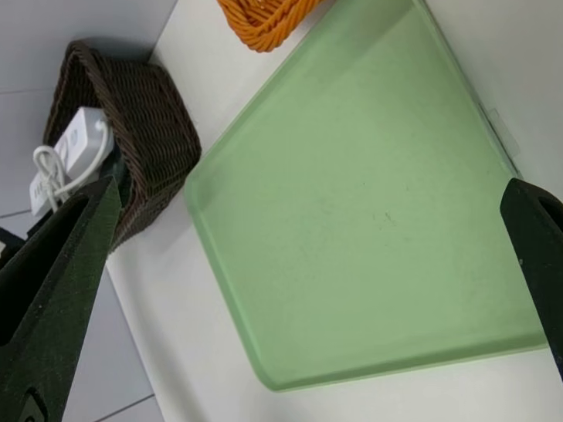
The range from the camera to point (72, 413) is 0.824 m.
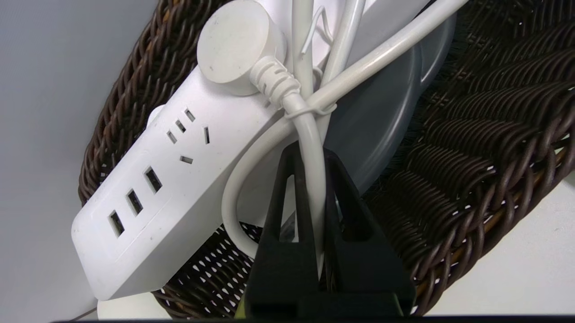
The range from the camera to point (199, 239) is 0.192 m.
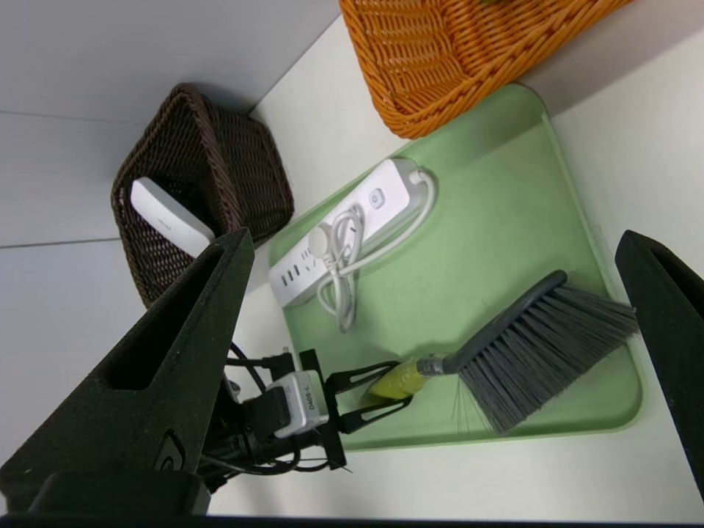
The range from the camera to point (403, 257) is 0.455 m.
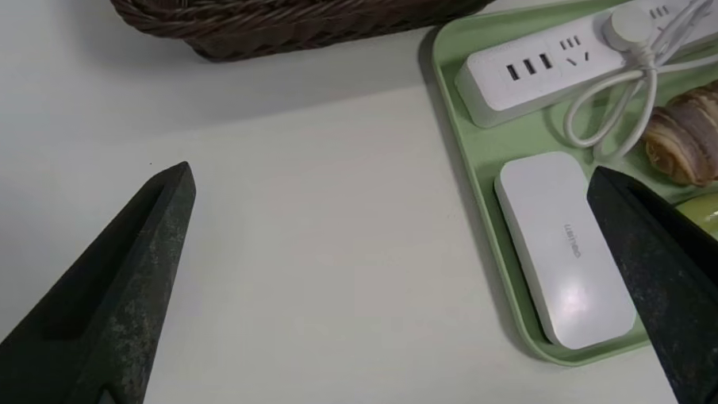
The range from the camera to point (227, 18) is 0.279 m.
